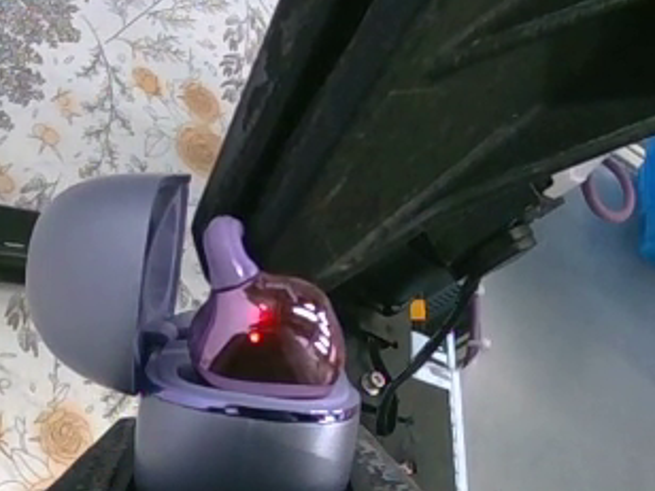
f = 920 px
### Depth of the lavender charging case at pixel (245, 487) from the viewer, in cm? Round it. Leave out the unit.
10

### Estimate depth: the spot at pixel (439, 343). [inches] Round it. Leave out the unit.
23

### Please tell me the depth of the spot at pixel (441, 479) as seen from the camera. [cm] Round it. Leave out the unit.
55

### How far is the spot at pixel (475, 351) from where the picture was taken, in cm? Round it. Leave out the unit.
63

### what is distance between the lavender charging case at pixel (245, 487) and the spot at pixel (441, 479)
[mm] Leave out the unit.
470

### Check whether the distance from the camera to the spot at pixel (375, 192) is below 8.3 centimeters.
No.

